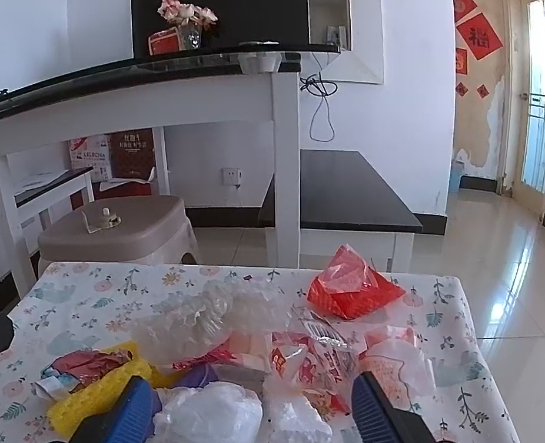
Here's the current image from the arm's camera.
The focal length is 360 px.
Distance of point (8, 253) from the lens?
0.65m
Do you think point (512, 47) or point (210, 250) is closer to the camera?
Point (210, 250)
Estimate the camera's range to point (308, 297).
0.34m
